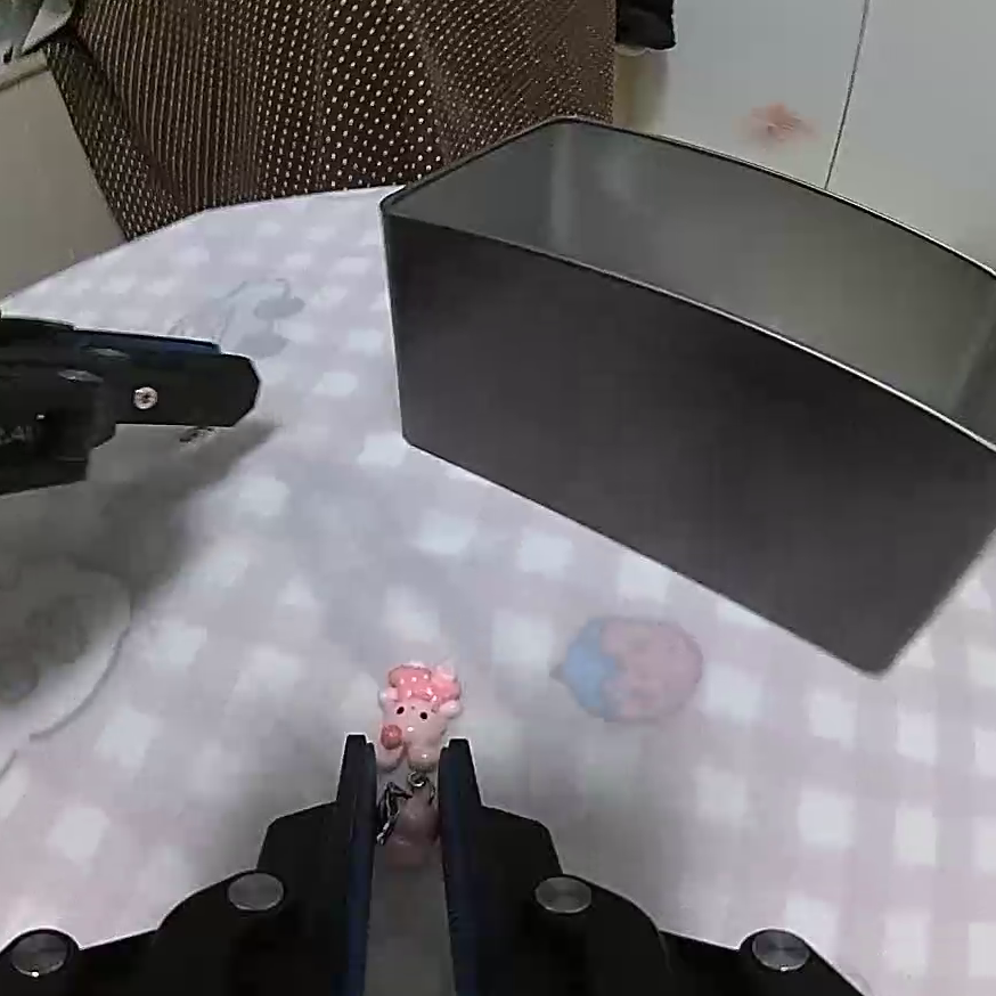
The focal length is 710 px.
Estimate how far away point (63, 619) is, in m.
0.161
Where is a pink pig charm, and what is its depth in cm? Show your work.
Location: (418, 699)
Edges: (416, 769), (422, 665)
Span in the image = sqrt((422 - 416)**2 + (769 - 665)**2) = 104 px
True span ~ 2.1 cm
Depth = focal length * true span / span in the image = 710 * 2.1 / 104 = 14.3 cm
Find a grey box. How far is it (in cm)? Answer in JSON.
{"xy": [685, 349], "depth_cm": 11.3}
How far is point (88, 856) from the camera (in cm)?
12.5
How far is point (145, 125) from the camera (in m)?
0.632
